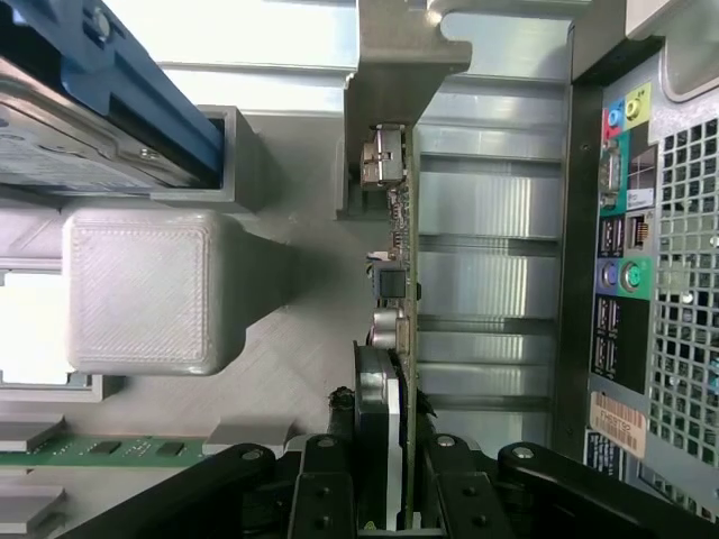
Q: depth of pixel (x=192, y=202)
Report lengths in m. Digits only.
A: 0.181
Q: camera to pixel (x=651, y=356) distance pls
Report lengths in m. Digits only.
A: 0.166
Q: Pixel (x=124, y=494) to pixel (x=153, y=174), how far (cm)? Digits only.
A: 15.9
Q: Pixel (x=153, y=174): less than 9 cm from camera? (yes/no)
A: No
